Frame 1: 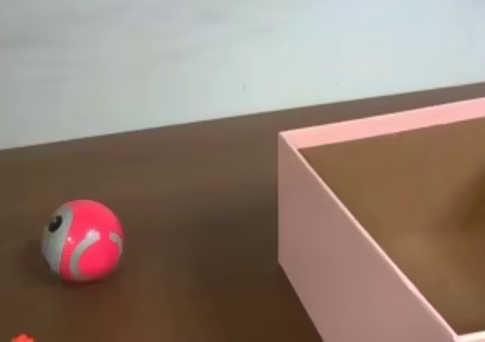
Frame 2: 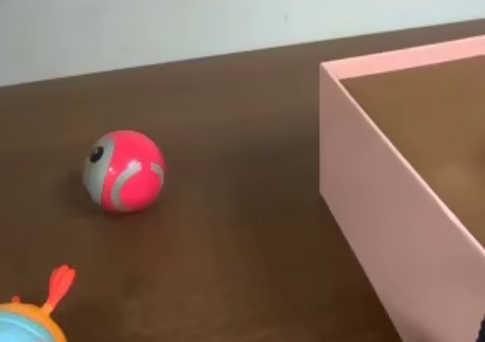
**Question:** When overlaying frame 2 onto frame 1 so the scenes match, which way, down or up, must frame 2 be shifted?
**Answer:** Down.

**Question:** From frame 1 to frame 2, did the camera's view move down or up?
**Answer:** Down.

